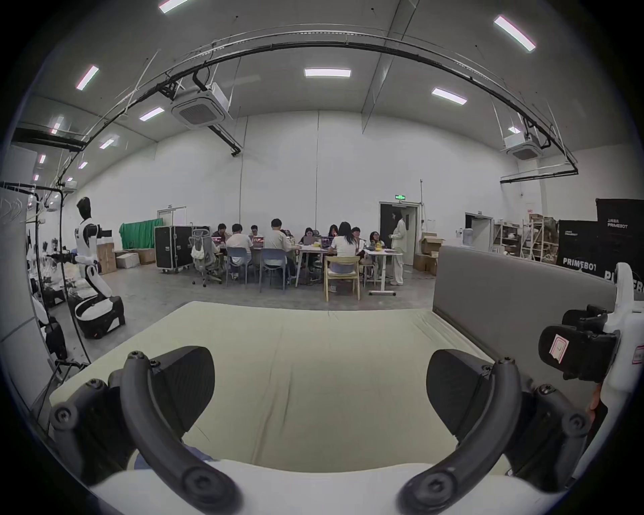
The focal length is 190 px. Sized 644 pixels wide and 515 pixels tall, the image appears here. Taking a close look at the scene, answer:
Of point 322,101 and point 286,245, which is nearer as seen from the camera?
point 286,245

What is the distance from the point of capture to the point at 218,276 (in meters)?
3.815

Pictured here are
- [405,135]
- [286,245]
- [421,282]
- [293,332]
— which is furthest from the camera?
[405,135]

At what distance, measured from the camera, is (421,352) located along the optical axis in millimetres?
795

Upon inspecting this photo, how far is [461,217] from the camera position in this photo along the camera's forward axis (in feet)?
19.852

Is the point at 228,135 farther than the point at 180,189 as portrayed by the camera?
No

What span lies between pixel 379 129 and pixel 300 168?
3.205m

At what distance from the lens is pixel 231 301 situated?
2.736 m

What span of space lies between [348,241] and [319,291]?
45.06 inches

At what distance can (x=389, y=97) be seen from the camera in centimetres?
435.9

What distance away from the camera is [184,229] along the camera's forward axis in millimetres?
4515

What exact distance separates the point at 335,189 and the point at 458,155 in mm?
5419

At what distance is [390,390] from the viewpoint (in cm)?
57.7

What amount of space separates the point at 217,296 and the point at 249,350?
2.502 metres

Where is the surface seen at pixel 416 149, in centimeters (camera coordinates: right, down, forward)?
(344.2, -399.4, 569.9)

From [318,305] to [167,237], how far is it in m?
4.388

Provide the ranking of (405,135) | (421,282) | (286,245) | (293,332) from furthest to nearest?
1. (405,135)
2. (421,282)
3. (286,245)
4. (293,332)

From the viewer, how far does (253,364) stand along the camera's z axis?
72.4cm

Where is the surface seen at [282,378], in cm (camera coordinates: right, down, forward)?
(-15.8, 48.2, 65.9)

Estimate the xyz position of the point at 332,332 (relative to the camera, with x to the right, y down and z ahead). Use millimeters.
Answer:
(61, 431, 1051)

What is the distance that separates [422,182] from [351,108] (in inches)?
144.03

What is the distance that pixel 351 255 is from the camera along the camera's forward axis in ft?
9.639

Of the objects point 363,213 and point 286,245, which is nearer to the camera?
point 286,245
